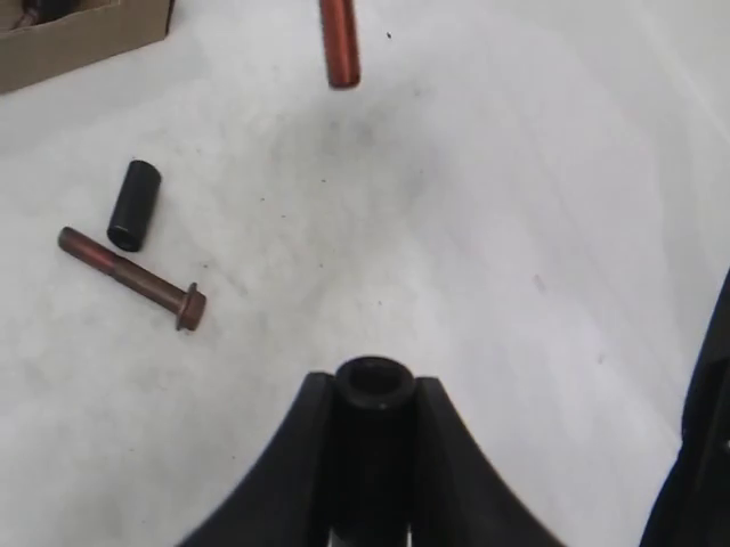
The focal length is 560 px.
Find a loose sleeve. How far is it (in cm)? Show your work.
Pixel: (132, 205)
Edge pixels: (120, 249), (149, 164)
Span in pixels = √((149 − 120)² + (249 − 164)²) = 90 px
True span ≈ 4.4 cm
Distance from the camera = focal length × true span ÷ span in pixels = 560 × 4.4 ÷ 90 = 27.4 cm
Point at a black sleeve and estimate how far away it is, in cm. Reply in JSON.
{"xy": [373, 399], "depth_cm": 10.0}
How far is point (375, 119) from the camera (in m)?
0.36
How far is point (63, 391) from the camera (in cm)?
23.4
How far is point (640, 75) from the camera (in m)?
0.51
